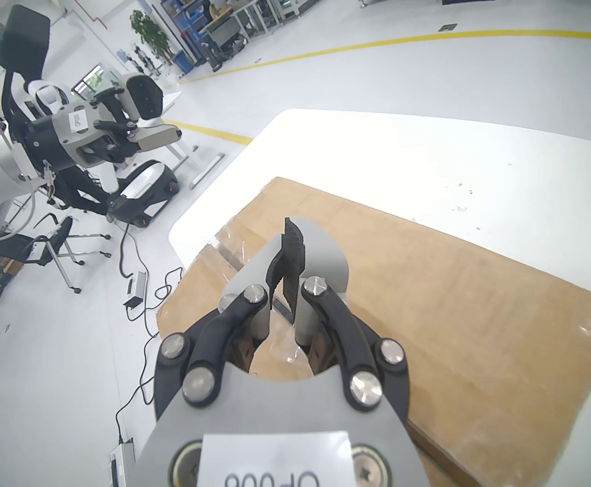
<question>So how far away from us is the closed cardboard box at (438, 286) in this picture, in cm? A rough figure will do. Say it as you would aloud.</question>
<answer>fourteen centimetres</answer>
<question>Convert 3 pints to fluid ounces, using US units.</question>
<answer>48 US fluid ounces</answer>
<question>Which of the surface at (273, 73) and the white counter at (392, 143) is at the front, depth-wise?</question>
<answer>the white counter at (392, 143)</answer>
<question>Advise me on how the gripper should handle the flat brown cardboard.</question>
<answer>Grip it gently by an edge and keep it level so it doesn't bend or crush.</answer>
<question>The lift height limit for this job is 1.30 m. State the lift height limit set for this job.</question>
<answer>The lift height limit is 1.30 m.</answer>
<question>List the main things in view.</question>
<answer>There is a gripper, flat brown cardboard on a white table, another robot, a wheeled chair base, cables, a plant and a floor with yellow lines.</answer>
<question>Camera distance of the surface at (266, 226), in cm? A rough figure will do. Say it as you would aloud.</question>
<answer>twenty-four centimetres</answer>
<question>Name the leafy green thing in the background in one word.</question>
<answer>Plant</answer>
